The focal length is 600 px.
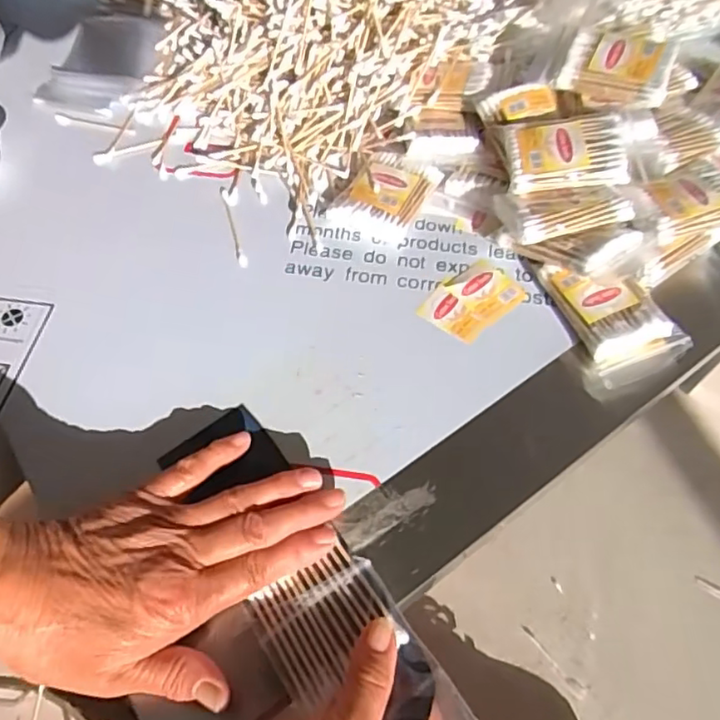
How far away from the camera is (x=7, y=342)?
38.7cm

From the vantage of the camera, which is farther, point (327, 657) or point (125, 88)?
point (125, 88)

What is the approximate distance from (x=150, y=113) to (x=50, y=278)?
0.16 metres

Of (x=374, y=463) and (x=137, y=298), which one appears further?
(x=137, y=298)

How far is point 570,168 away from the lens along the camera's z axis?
40.0 centimetres

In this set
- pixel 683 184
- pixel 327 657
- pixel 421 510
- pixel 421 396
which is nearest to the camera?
pixel 327 657

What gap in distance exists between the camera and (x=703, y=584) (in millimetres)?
757

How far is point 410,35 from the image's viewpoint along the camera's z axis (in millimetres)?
459

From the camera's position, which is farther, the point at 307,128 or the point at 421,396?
the point at 307,128

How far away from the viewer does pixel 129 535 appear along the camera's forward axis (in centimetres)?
29.0

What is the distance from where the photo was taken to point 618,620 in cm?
73.3

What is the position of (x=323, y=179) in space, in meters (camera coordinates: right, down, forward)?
(-0.028, -0.139, 0.460)

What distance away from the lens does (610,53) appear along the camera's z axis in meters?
0.43

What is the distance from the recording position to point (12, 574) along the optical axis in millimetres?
264

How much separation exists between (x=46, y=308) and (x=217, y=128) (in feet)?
0.65

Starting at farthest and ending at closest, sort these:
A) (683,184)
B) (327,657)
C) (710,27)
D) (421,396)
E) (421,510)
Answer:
(710,27), (683,184), (421,396), (421,510), (327,657)

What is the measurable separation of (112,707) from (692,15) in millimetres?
798

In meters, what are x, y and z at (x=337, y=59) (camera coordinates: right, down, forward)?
(-0.017, -0.231, 0.460)

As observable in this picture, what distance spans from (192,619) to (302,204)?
0.960 ft

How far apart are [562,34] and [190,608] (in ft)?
1.57

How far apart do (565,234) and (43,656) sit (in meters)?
0.37

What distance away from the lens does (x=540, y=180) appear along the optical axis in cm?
40.3

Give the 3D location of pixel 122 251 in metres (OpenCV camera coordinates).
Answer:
(-0.199, -0.091, 0.502)
